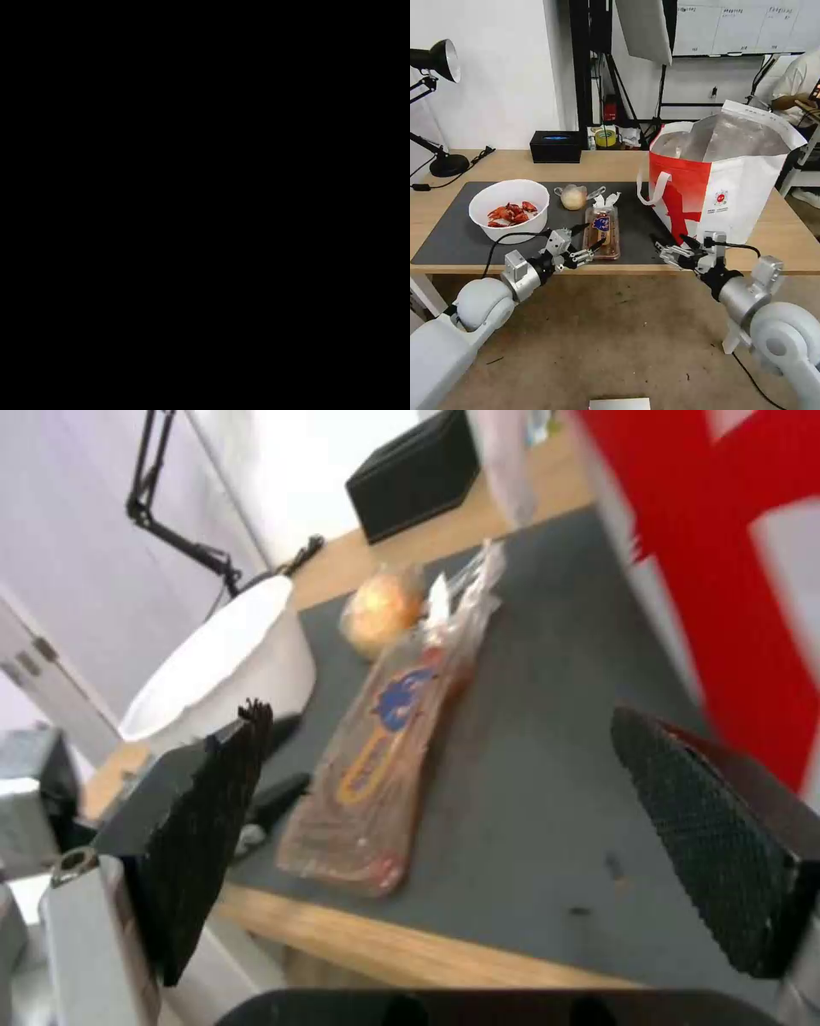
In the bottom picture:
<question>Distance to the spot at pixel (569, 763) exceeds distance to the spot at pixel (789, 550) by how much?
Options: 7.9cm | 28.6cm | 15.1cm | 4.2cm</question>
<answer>15.1cm</answer>
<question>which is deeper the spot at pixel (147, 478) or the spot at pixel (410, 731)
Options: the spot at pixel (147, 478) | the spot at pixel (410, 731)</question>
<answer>the spot at pixel (147, 478)</answer>
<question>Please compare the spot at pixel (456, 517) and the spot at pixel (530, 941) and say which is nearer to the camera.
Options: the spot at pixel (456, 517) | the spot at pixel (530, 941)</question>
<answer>the spot at pixel (530, 941)</answer>
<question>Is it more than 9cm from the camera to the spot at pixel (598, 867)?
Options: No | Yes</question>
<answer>Yes</answer>
